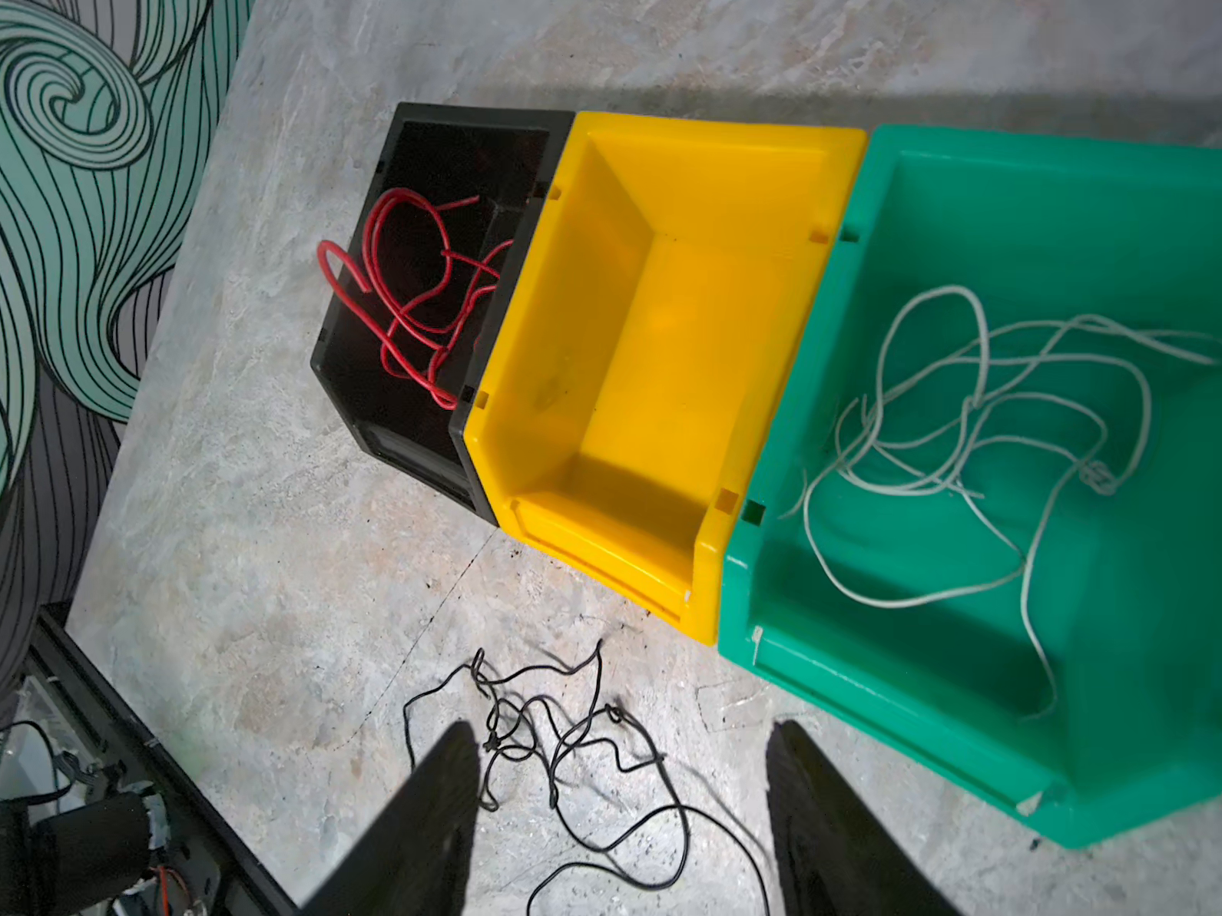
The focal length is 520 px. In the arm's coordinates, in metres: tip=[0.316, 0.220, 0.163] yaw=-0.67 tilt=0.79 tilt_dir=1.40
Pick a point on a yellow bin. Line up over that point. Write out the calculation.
Yellow bin: at (657, 315)
Spot straight below the gripper: (745, 655)
Error right in the image ≈ -0.046 m
Error up in the image ≈ 0.153 m
Image right, in the arm's axes = (cos(yaw), sin(yaw)) = (cos(-0.67), sin(-0.67)) = (0.784, -0.621)
Image up, in the arm's axes = (-sin(yaw), cos(yaw)) = (0.621, 0.784)
Move = error right × image right + error up × image up = -0.046 × (0.784, -0.621) + 0.153 × (0.621, 0.784) = (0.059, 0.149) m
Goal = tip + move = (0.316, 0.220) + (0.059, 0.149) = (0.375, 0.369) m
Length of the move = √(0.059² + 0.149²) = 0.160 m
Lined up before moving (within 0.02 m)? 0.160 ≥ 0.02, so no
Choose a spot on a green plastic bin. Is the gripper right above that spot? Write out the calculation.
Green plastic bin: at (1179, 238)
Spot straight below the gripper: (745, 655)
Error right in the image ≈ 0.128 m
Error up in the image ≈ 0.110 m
Image right, in the arm's axes = (cos(yaw), sin(yaw)) = (cos(-0.67), sin(-0.67)) = (0.784, -0.621)
Image up, in the arm's axes = (-sin(yaw), cos(yaw)) = (0.621, 0.784)
Move = error right × image right + error up × image up = 0.128 × (0.784, -0.621) + 0.110 × (0.621, 0.784) = (0.169, 0.007) m
Goal = tip + move = (0.316, 0.220) + (0.169, 0.007) = (0.485, 0.227) m
Length of the move = √(0.169² + 0.007²) = 0.169 m
Lined up (within 0.02 m)? 0.169 ≥ 0.02, so no
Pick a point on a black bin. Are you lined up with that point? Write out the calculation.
Black bin: at (457, 151)
Spot straight below the gripper: (745, 655)
Error right in the image ≈ -0.138 m
Error up in the image ≈ 0.237 m
Image right, in the arm's axes = (cos(yaw), sin(yaw)) = (cos(-0.67), sin(-0.67)) = (0.784, -0.621)
Image up, in the arm's axes = (-sin(yaw), cos(yaw)) = (0.621, 0.784)
Move = error right × image right + error up × image up = -0.138 × (0.784, -0.621) + 0.237 × (0.621, 0.784) = (0.039, 0.272) m
Goal = tip + move = (0.316, 0.220) + (0.039, 0.272) = (0.355, 0.492) m
Length of the move = √(0.039² + 0.272²) = 0.275 m
Lined up (within 0.02 m)? 0.275 ≥ 0.02, so no
